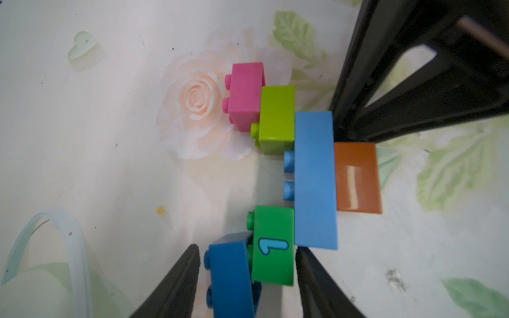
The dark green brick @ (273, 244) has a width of 1.9 cm.
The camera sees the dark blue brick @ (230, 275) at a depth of 8.8 cm.
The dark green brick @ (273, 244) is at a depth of 8.6 cm.
